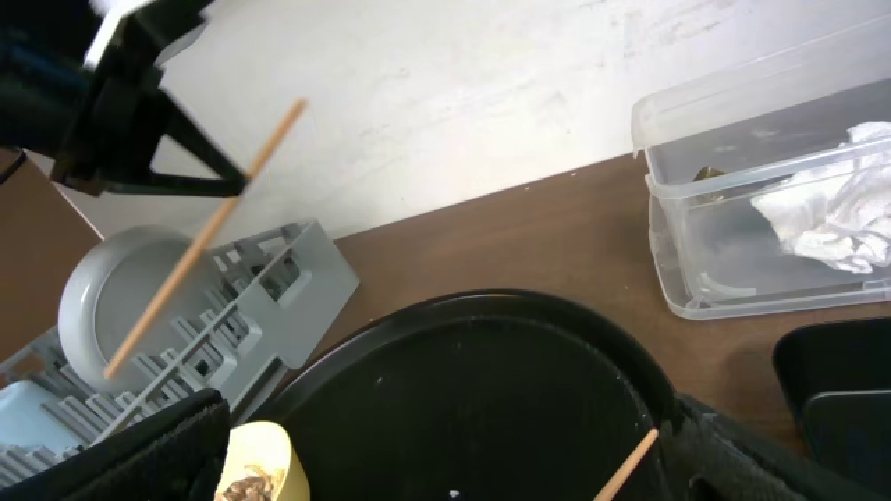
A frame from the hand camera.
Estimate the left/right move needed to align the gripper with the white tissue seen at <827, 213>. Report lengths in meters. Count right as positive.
0.222
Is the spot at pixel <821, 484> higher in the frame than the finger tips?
no
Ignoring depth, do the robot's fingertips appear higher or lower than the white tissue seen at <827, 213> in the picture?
lower
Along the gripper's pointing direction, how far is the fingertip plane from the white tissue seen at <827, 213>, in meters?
0.174
